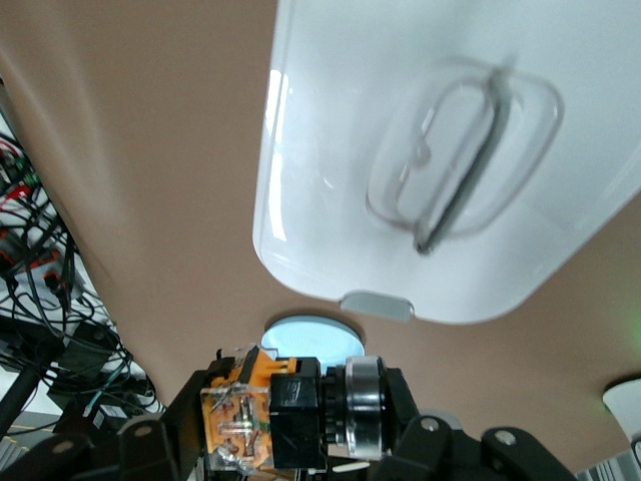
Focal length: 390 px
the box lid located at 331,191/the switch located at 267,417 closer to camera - the switch
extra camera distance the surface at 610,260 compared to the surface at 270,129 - 10 in
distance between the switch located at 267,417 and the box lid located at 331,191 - 6 in
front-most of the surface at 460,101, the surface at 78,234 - the surface at 460,101
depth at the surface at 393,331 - 25 in
